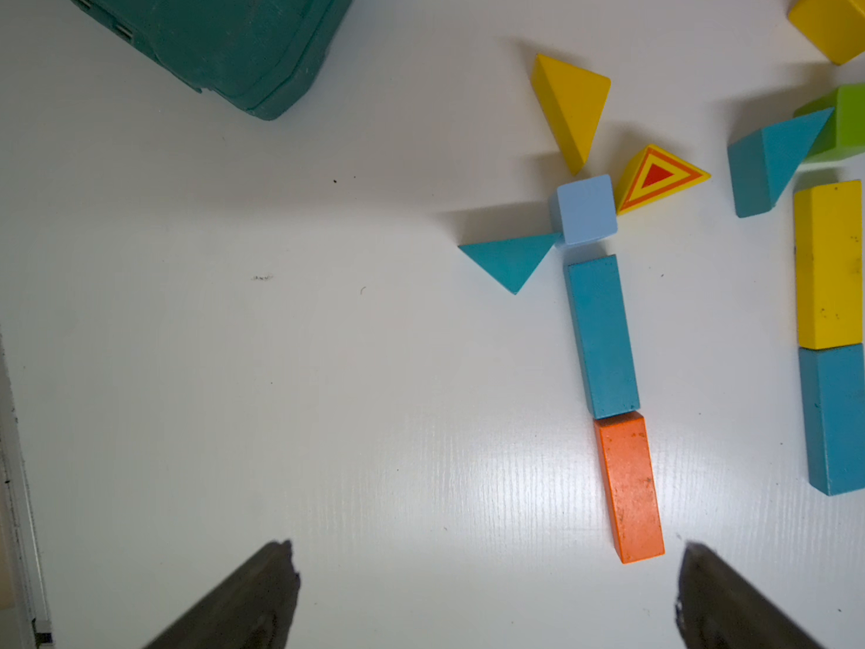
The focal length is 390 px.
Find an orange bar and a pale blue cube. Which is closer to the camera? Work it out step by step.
Orange bar: pixel (630, 487), depth ≈ 24.8 cm
Pale blue cube: pixel (586, 208), depth ≈ 21.2 cm
Compare the depths: 21.2 < 24.8
Closer to the camera: pale blue cube
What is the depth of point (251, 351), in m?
0.248
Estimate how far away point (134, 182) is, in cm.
23.5
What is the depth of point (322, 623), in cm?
27.3
